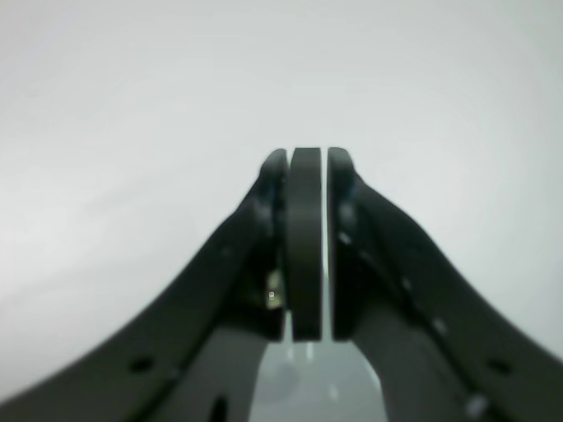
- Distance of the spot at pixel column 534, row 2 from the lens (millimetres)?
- Roughly 194 mm.
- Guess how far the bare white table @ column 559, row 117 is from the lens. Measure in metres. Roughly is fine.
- That's 0.19 m.
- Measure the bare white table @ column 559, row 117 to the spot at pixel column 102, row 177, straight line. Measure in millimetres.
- ~212 mm
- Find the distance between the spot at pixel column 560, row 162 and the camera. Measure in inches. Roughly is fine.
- Somewhere near 7 in.
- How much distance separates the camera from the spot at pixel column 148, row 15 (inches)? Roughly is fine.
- About 9 in from the camera.
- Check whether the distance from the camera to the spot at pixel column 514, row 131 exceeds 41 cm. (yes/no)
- No
